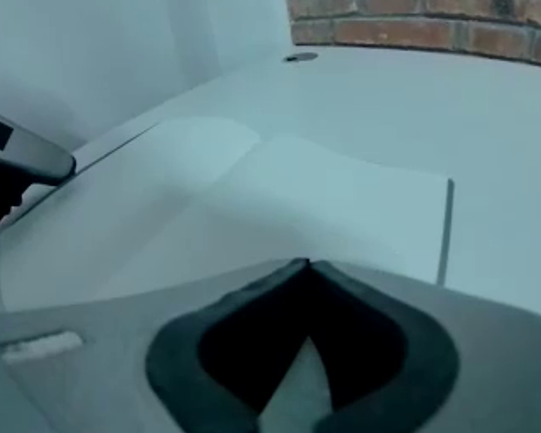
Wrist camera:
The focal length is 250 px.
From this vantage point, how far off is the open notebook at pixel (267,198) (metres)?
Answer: 0.176 m
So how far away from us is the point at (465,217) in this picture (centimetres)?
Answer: 12.9 cm
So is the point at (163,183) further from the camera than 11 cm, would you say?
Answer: yes
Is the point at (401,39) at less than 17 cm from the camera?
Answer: no
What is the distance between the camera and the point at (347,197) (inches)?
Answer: 6.4 in
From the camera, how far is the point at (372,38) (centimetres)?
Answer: 37.5 cm
